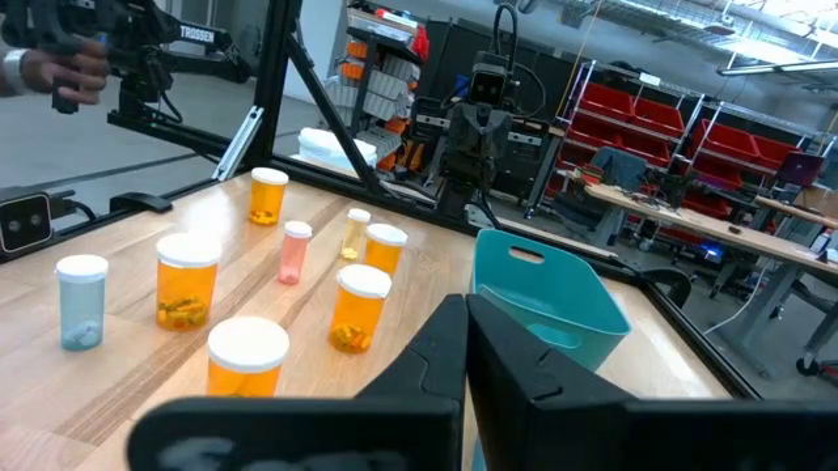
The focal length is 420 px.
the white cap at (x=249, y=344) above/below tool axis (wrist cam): 9 centimeters down
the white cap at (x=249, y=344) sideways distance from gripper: 11 centimeters left
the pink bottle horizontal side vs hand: left
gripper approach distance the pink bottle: 30 centimeters
